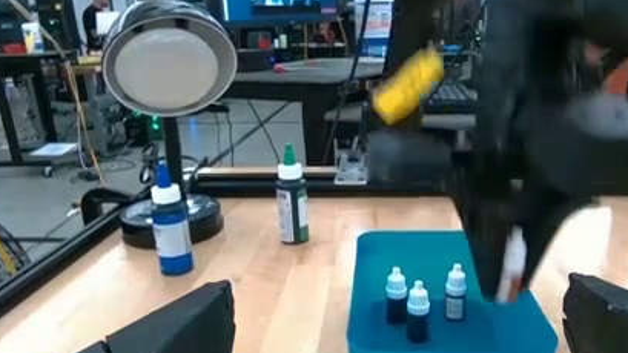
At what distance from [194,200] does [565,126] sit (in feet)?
1.772

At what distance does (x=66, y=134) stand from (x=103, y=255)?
368.8 centimetres

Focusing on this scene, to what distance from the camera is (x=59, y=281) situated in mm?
550

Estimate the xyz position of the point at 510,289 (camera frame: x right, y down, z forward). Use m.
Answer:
(0.122, 0.070, 0.296)

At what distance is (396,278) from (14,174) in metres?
3.956

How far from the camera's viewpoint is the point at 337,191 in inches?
30.76

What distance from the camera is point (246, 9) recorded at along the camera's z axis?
1304 millimetres

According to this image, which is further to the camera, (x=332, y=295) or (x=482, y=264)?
(x=332, y=295)

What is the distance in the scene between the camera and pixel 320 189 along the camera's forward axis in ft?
2.573

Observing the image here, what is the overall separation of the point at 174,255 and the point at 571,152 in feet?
1.408

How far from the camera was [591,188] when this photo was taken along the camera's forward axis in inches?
8.63

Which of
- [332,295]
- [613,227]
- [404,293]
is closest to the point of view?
[404,293]

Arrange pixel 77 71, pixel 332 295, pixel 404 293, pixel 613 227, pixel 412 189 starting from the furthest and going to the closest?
pixel 77 71 > pixel 412 189 > pixel 613 227 > pixel 332 295 > pixel 404 293

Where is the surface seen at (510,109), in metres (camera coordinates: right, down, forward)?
(0.101, -0.034, 0.250)

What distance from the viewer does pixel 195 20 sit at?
0.520m

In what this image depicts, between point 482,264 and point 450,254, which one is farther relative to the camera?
point 450,254

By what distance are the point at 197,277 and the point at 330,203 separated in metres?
0.264

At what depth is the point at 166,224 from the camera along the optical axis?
1.747 feet

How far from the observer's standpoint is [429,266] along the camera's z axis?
1.409ft

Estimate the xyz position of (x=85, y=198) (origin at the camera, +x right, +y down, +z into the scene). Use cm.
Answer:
(-33.5, 3.4, 75.4)

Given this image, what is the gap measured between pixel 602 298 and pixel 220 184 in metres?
0.750

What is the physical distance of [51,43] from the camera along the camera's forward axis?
3.543 metres
